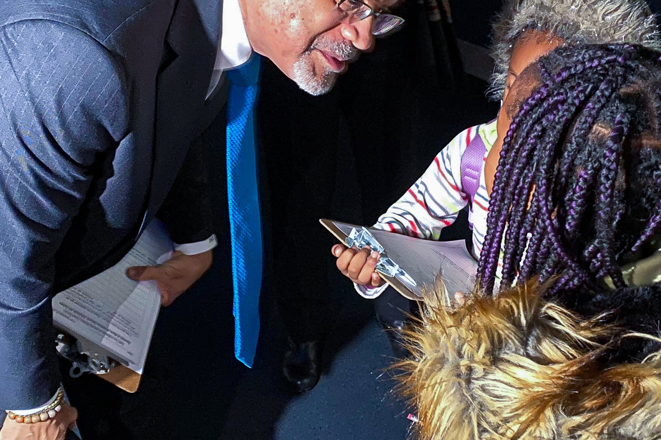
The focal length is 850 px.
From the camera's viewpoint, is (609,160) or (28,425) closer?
(609,160)

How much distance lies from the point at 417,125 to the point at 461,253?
2.20 meters

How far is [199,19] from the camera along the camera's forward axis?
138 cm

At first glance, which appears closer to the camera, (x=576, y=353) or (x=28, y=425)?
(x=576, y=353)

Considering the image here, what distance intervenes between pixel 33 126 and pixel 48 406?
52cm

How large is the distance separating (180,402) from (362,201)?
857 mm

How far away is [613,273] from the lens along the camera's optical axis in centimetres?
106

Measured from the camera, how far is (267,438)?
2515 millimetres

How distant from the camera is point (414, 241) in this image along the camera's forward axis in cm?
171

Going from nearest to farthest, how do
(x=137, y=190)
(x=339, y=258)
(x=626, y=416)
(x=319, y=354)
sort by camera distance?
1. (x=626, y=416)
2. (x=137, y=190)
3. (x=339, y=258)
4. (x=319, y=354)

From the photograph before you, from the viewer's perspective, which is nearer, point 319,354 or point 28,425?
point 28,425

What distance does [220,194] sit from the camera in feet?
11.7

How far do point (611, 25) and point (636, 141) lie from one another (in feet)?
2.05

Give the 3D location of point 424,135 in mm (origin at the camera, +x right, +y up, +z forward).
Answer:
(423, 378, 3824)

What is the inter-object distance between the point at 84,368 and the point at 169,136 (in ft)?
1.62

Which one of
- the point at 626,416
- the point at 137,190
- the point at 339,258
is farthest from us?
the point at 339,258

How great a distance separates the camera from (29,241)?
1229 mm

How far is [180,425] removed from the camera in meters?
2.56

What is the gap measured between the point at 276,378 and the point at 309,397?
0.13 m

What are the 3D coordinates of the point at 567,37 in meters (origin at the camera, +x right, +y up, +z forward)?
(0.44, 0.34, 1.57)

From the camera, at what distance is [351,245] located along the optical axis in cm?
157

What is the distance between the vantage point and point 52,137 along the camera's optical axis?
1.18 m

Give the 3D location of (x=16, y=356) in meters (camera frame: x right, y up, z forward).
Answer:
(-0.48, -0.21, 1.32)
